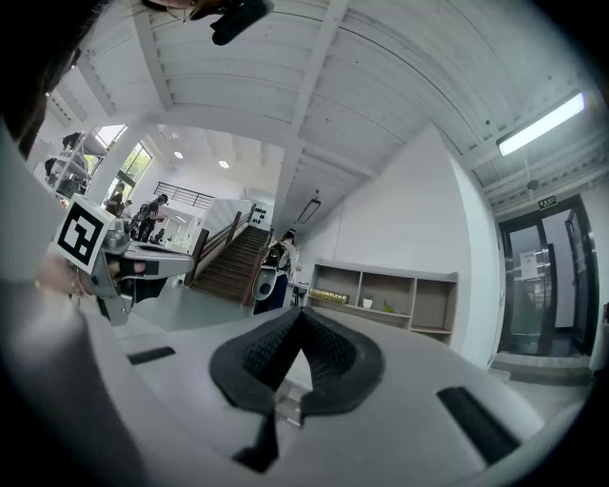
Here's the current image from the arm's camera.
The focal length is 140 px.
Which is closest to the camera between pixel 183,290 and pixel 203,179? pixel 183,290
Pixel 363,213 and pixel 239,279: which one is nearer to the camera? pixel 363,213
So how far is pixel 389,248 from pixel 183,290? ~3.51m
